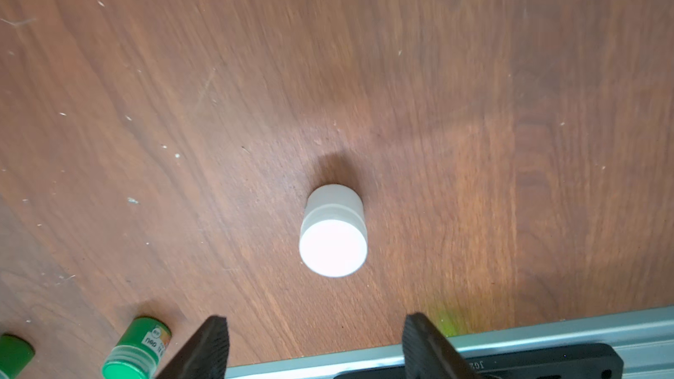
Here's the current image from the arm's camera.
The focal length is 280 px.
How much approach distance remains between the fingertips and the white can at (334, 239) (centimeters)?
4.1 centimeters
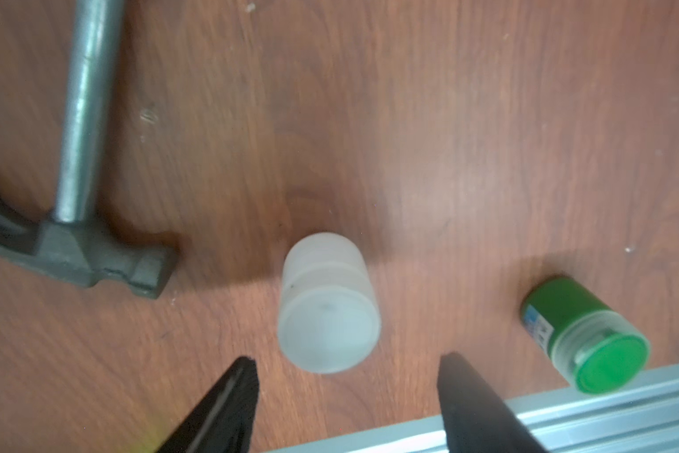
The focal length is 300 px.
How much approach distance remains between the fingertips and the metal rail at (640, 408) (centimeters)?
5.0 centimeters
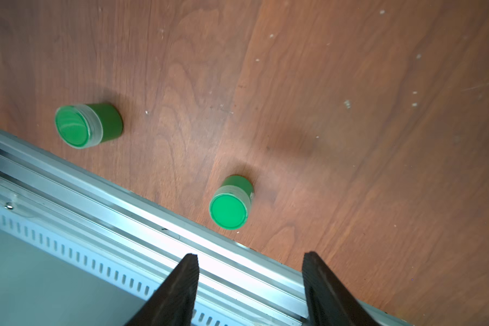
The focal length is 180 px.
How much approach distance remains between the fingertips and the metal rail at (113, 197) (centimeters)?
10.0 centimeters
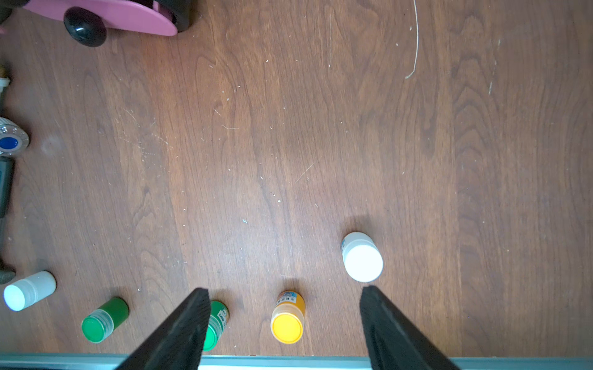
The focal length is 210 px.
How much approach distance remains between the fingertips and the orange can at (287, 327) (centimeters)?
6.2 centimeters
